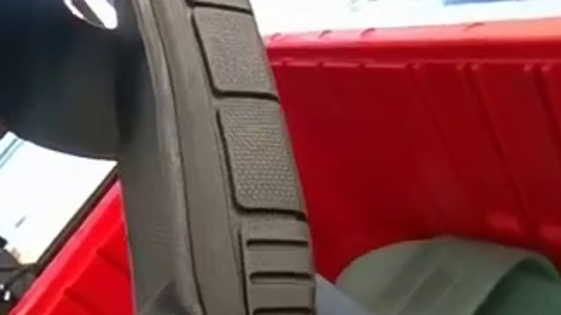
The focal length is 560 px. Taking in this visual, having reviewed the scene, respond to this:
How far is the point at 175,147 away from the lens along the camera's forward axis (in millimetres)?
90

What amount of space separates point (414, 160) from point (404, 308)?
97 millimetres

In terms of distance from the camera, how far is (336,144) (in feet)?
1.348

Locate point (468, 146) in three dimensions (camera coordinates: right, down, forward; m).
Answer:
(0.104, -0.005, 0.337)

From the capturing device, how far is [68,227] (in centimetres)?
74.8

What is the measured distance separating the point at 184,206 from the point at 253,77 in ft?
0.085

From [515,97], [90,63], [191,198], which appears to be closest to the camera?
[191,198]

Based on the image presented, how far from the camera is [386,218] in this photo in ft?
1.468

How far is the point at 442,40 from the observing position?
0.972 ft

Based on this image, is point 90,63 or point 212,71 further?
point 90,63

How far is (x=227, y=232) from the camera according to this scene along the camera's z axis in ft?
0.281

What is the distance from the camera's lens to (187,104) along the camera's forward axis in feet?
0.300

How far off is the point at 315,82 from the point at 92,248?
180 millimetres

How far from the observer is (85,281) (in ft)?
1.096

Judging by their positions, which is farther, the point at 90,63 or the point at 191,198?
the point at 90,63

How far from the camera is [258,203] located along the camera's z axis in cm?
8.9

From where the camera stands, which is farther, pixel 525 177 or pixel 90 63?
pixel 525 177

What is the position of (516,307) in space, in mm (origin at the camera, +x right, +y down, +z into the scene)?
(144, 93, 362)

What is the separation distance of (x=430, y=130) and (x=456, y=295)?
10.4 cm

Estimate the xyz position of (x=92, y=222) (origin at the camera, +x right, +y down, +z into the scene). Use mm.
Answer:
(-122, 42, 348)

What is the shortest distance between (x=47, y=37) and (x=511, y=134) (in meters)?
0.244

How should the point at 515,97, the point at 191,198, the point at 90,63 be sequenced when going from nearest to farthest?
the point at 191,198, the point at 90,63, the point at 515,97

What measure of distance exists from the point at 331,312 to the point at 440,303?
0.972 feet
